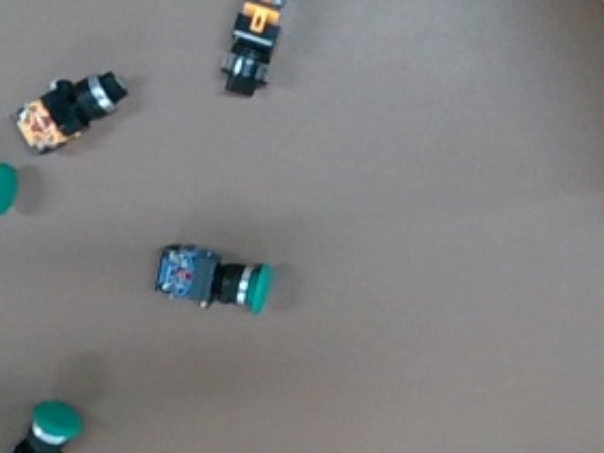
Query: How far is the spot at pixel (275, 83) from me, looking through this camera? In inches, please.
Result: 23.8 inches
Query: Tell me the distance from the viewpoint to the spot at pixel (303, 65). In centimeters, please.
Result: 60.1 centimeters
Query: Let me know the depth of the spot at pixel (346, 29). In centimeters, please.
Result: 59.6 centimeters
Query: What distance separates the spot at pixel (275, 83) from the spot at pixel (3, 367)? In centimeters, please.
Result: 30.1 centimeters
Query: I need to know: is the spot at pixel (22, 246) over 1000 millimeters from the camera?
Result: No
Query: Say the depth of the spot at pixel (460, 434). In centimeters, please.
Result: 63.7 centimeters
